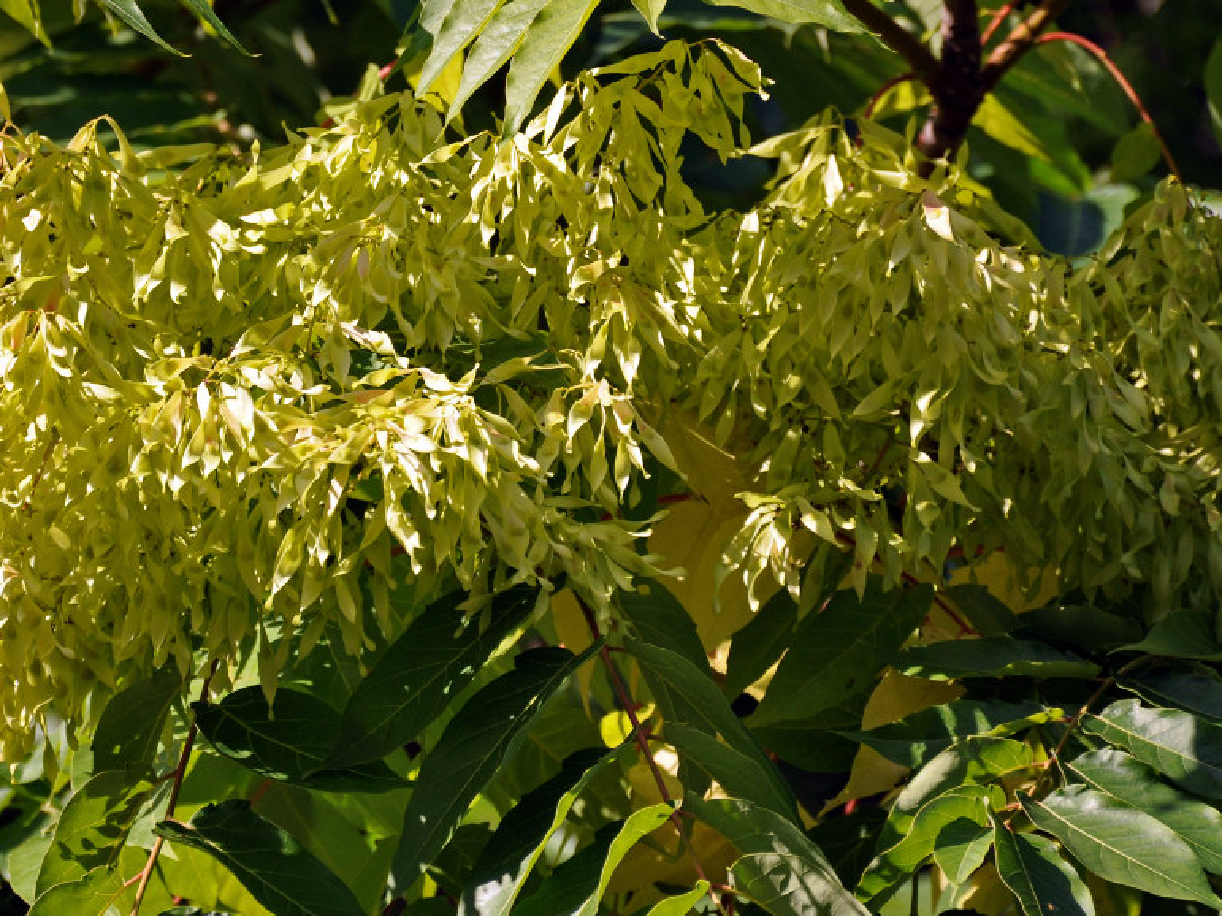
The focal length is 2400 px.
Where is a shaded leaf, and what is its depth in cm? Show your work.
Position in the image: (474, 755)
Edges: (392, 886), (552, 647)
Span in pixels = sqrt((552 - 392)^2 + (886 - 647)^2) = 288 px
True span: about 9.6 cm
Depth = focal length * true span / span in pixels = 2400 * 9.6 / 288 = 80.0 cm
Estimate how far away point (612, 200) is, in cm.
83.7
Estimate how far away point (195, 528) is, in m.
0.780
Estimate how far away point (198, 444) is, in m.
0.745
